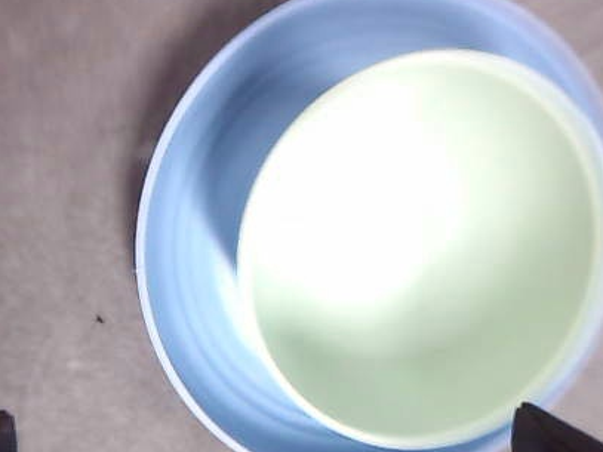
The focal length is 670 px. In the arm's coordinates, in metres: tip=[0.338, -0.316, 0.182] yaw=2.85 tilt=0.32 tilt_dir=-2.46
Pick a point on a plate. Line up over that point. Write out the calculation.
Plate: at (199, 249)
Where the gripper would land: (202, 303)
Error right in the picture: about -0.001 m
Error up in the picture: about 0.022 m
Picture right, in the arm's axes = (cos(yaw), sin(yaw)) = (cos(2.85), sin(2.85)) = (-0.958, 0.287)
Picture up, in the arm's axes = (-sin(yaw), cos(yaw)) = (-0.287, -0.958)
Move = error right * picture right + error up * picture up = -0.001 * (-0.958, 0.287) + 0.022 * (-0.287, -0.958) = (-0.005, -0.021) m
Goal = tip + move = (0.338, -0.316) + (-0.005, -0.021) = (0.333, -0.337) m
Distance to move = sqrt((-0.005)^2 + (-0.021)^2) = 0.022 m
Already lined up (within 0.02 m)? 0.022 >= 0.02, so no
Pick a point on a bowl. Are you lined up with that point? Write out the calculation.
Bowl: at (427, 242)
Where the gripper would land: (202, 303)
Error right in the picture: about 0.099 m
Error up in the picture: about 0.022 m
Picture right, in the arm's axes = (cos(yaw), sin(yaw)) = (cos(2.85), sin(2.85)) = (-0.958, 0.287)
Picture up, in the arm's axes = (-sin(yaw), cos(yaw)) = (-0.287, -0.958)
Move = error right * picture right + error up * picture up = 0.099 * (-0.958, 0.287) + 0.022 * (-0.287, -0.958) = (-0.101, 0.007) m
Goal = tip + move = (0.338, -0.316) + (-0.101, 0.007) = (0.237, -0.309) m
Distance to move = sqrt((-0.101)^2 + 0.007^2) = 0.101 m
Lined up (within 0.02 m)? 0.101 >= 0.02, so no
